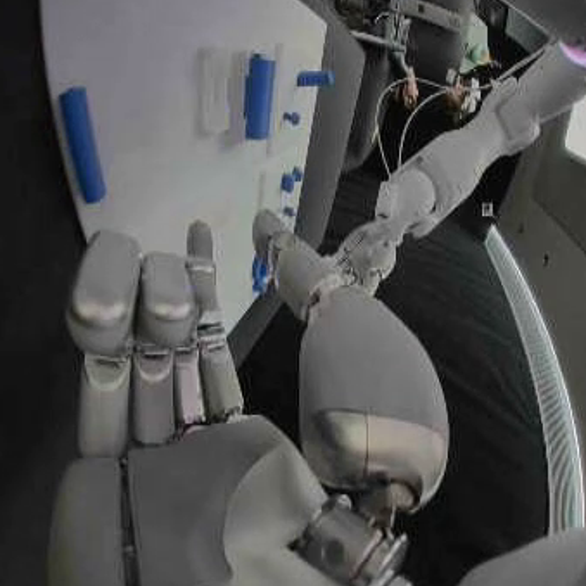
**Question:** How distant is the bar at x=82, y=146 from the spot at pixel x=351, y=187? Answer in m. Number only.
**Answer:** 2.662

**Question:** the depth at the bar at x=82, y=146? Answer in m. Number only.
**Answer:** 0.072

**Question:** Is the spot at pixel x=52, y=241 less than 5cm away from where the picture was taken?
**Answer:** no

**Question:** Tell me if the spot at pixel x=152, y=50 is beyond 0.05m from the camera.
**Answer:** yes

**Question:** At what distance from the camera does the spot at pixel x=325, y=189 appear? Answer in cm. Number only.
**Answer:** 66.0

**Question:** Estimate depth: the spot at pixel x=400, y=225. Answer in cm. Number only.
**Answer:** 38.0

